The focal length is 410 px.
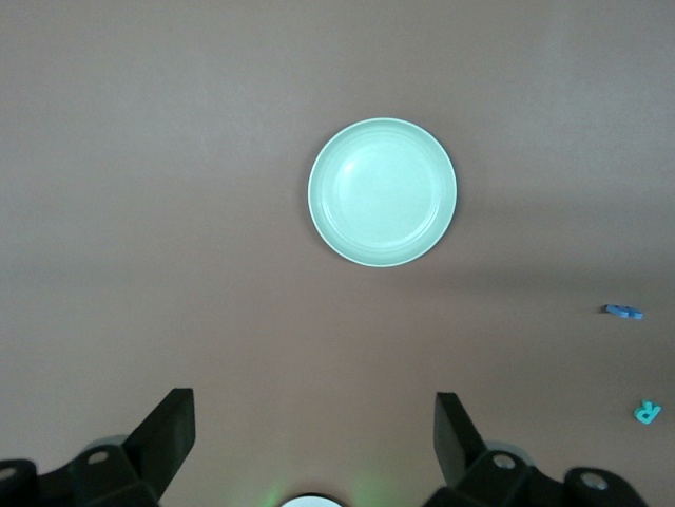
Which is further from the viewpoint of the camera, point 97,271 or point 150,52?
point 97,271

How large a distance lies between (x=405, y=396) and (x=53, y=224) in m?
0.604

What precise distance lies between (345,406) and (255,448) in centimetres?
17.5

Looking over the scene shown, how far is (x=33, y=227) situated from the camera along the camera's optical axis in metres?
0.616

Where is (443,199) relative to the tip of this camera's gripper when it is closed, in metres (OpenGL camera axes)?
(0.150, 0.143, -0.394)

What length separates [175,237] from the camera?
0.608m

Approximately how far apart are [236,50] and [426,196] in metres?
0.323

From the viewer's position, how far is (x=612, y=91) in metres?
0.531

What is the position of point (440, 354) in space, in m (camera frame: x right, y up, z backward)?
(0.154, -0.149, -0.630)

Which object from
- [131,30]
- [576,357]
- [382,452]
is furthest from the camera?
[382,452]

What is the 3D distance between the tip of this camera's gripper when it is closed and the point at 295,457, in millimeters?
596

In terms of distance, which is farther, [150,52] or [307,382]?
[307,382]

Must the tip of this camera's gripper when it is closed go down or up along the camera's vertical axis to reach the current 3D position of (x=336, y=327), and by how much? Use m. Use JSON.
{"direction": "down", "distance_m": 0.045}

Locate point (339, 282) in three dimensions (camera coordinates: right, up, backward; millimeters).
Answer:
(-3, -37, -612)

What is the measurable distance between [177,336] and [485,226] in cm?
49.9

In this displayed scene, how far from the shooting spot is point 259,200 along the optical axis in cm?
58.9

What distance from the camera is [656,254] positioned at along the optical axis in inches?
22.73

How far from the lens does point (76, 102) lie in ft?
1.868

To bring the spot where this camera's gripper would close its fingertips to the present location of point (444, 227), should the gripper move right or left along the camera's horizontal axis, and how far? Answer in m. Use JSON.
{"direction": "right", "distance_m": 0.151}

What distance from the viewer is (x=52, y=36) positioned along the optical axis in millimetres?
551

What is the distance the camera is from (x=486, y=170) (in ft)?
1.846

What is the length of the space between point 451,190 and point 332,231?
172 mm

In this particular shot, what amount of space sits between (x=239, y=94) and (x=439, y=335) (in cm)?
45.1

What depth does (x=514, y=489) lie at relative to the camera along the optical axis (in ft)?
0.309

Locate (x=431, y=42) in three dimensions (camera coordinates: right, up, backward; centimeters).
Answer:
(11.9, 28.0, -52.9)

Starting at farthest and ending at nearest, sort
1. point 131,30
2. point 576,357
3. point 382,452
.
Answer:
1. point 382,452
2. point 576,357
3. point 131,30

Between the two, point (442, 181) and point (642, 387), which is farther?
point (642, 387)
